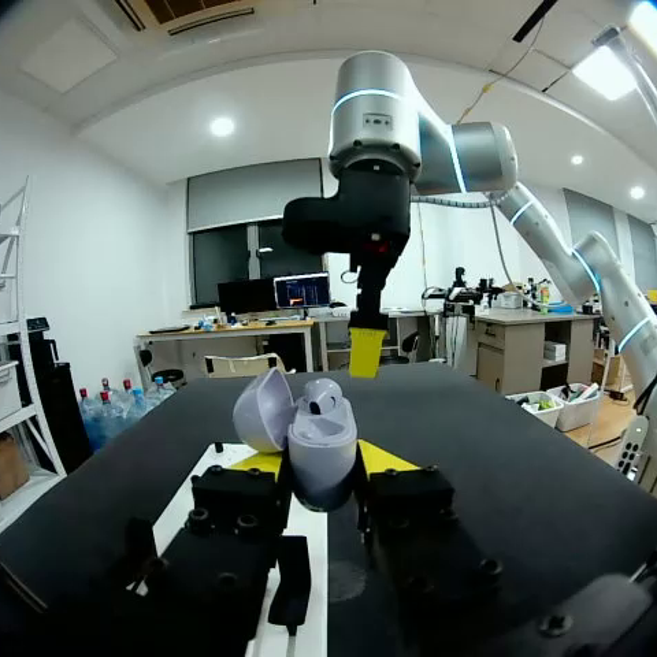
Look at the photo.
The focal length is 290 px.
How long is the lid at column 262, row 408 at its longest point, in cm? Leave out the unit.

3.3

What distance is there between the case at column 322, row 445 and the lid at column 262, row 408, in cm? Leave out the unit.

2.5

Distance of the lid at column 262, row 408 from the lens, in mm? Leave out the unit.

98

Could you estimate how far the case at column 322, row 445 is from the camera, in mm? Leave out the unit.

93

